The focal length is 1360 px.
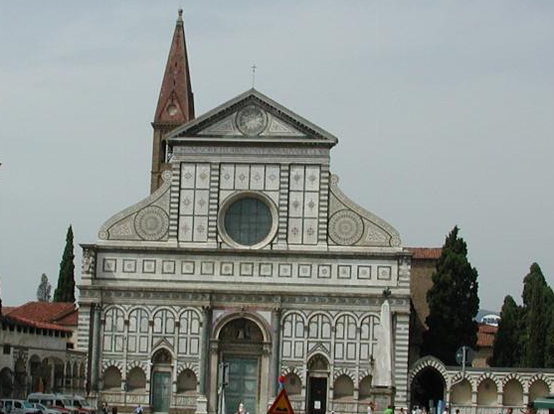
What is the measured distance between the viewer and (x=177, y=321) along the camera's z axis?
259 ft

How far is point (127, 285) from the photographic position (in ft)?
261

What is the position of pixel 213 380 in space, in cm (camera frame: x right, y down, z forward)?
(-367, 1002, 7829)

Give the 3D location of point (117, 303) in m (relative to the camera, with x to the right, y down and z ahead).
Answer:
(-9.30, 5.64, 79.35)

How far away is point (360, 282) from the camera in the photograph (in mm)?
78886

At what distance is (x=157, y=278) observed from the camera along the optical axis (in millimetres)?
79701

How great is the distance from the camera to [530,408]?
148 feet

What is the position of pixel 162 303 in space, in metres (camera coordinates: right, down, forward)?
(-6.68, 5.63, 79.34)

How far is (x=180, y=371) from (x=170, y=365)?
71 cm

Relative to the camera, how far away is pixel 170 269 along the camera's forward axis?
262 feet

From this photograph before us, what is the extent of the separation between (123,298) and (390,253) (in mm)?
15737

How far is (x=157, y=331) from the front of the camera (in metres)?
79.0

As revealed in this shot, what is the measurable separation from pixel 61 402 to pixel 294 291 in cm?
1490

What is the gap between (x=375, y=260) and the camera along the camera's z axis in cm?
7921

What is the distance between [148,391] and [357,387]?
1202 cm

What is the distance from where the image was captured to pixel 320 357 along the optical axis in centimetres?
7823

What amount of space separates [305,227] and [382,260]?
4.88m

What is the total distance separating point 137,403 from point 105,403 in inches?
71.5
